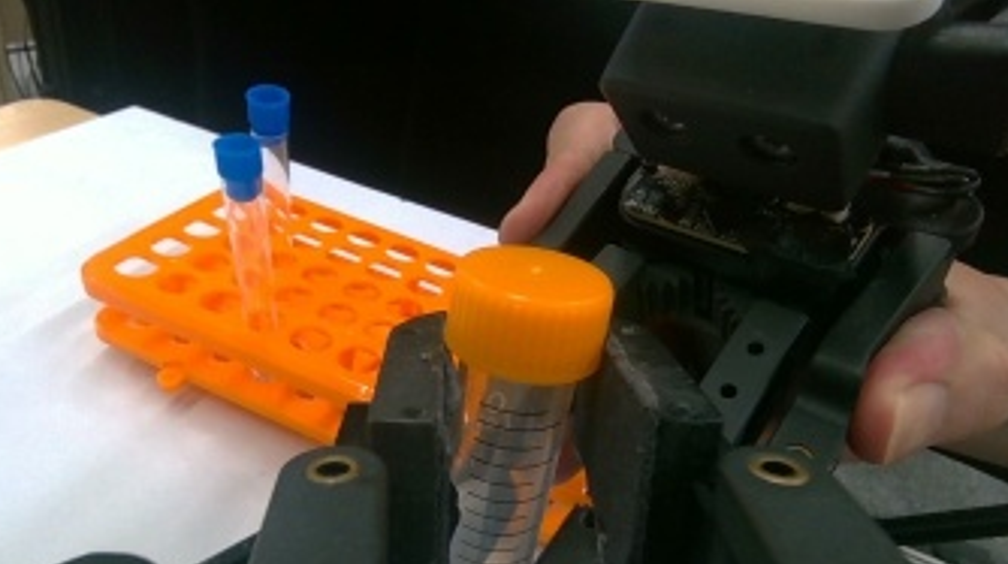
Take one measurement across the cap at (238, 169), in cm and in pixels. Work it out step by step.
Real size ≈ 2.1 cm
Opposite edges: (238, 134), (238, 197)
Apparent size = 197 − 134 = 63 px
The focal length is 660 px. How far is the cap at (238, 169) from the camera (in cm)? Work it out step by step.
Distance from the camera = focal length × real size ÷ apparent size = 660 × 2.1 ÷ 63 = 22.0 cm
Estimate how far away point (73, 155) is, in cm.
45.3
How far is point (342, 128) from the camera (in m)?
1.164
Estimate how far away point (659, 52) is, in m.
0.104
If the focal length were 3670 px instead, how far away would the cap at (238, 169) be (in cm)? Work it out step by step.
Distance from the camera = focal length × real size ÷ apparent size = 3670 × 2.1 ÷ 63 = 122.3 cm
